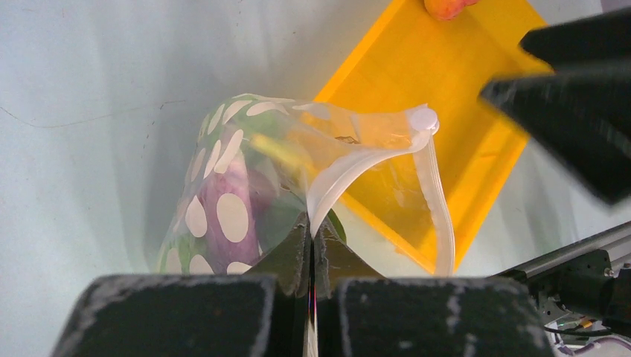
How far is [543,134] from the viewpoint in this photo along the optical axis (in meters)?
0.154

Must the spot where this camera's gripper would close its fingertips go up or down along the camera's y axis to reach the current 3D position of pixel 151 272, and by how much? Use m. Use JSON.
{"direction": "down", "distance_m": 0.077}

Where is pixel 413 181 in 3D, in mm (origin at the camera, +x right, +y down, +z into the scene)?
(126, 3, 421)

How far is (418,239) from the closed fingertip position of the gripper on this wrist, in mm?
306

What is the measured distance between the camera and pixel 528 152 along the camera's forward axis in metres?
0.494

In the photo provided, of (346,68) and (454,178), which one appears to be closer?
(346,68)

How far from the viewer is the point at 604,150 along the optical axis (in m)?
0.142

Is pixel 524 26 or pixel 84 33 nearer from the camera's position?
pixel 84 33

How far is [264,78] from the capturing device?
0.375 meters

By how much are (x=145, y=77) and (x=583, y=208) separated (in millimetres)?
668

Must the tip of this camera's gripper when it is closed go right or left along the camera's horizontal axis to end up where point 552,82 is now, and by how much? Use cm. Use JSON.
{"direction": "right", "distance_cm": 10.7}

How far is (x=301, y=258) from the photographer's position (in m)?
0.091

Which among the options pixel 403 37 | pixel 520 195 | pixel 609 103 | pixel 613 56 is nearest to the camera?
pixel 609 103

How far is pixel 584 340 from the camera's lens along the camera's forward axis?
50.0 centimetres

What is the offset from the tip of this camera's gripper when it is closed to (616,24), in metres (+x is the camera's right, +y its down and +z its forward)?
(0.179, -0.111, 0.040)

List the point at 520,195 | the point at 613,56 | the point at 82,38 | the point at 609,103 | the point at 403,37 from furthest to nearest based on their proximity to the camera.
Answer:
the point at 520,195
the point at 403,37
the point at 82,38
the point at 613,56
the point at 609,103

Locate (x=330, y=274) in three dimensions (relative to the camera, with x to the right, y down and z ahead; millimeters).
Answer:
(3, 23, 79)

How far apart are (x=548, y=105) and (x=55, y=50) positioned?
414 millimetres

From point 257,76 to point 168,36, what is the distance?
0.103 meters

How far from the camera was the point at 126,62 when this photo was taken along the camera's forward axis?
13.08 inches

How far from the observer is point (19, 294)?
0.966ft

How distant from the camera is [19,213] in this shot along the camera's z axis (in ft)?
0.977

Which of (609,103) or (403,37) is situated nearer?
(609,103)

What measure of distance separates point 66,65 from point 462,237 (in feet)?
1.531

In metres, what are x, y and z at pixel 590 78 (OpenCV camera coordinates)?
(0.115, -0.042, 0.134)

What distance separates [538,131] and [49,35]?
422mm

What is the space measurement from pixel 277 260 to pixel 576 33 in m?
0.238
